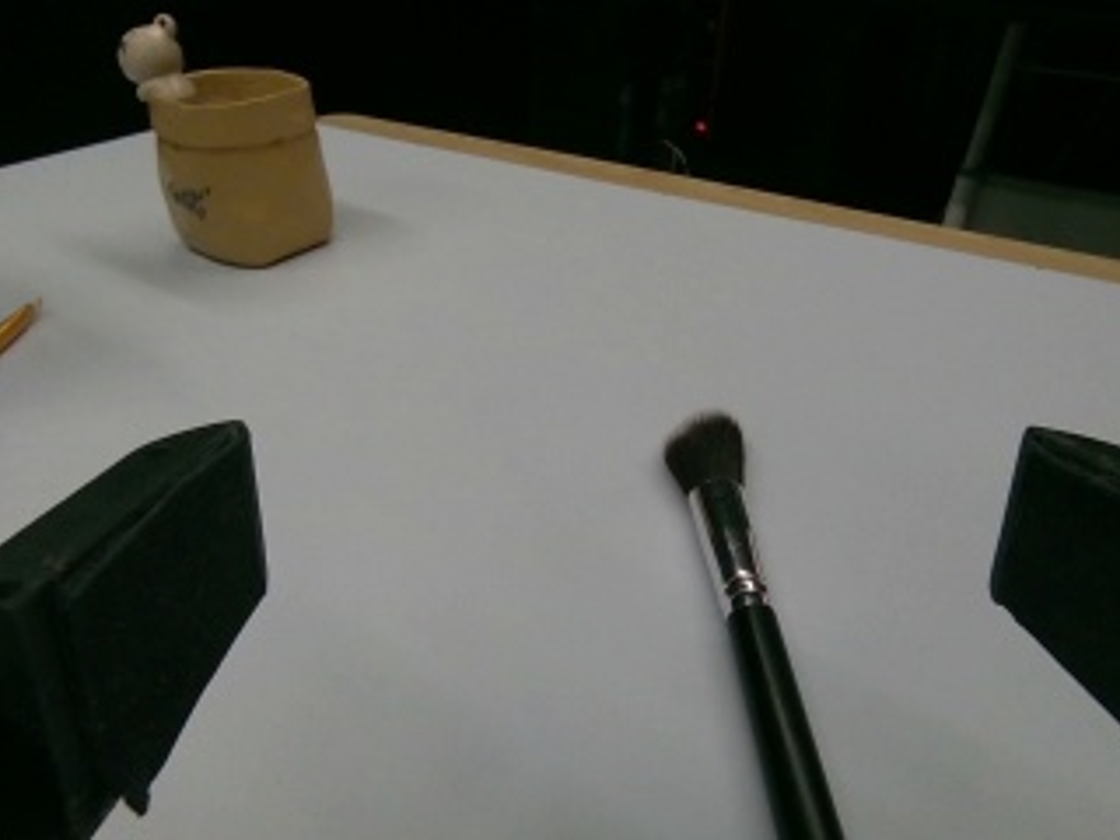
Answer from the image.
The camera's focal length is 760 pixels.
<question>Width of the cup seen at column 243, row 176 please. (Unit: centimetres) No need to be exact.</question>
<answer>7cm.</answer>
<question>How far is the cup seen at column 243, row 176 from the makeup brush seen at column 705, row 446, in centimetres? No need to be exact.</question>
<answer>25cm.</answer>
